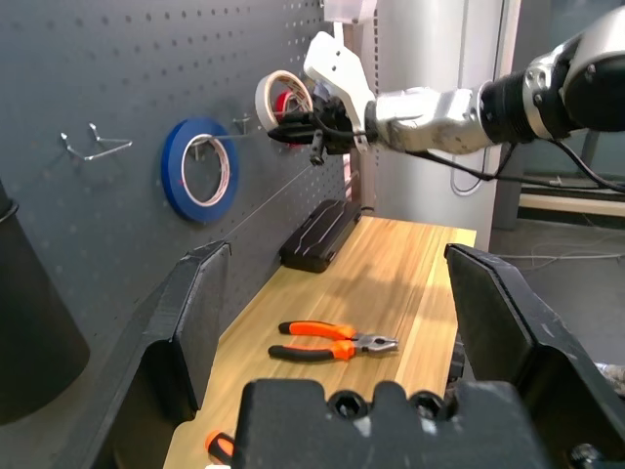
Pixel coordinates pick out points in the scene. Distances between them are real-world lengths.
the point at x=217, y=419 to the point at x=279, y=24 straight line ... 531 mm
camera depth of the point at x=497, y=388 ... 65 mm
further back: the point at x=62, y=145 or the point at x=314, y=294 ... The point at x=314, y=294
the point at x=217, y=419 distance from viewpoint ... 410 mm
estimated depth of the point at x=66, y=60 ... 298 mm
distance between the point at x=62, y=145 and the point at x=314, y=294 ... 376 mm
deeper of the point at x=279, y=24 and the point at x=40, y=56 ... The point at x=279, y=24
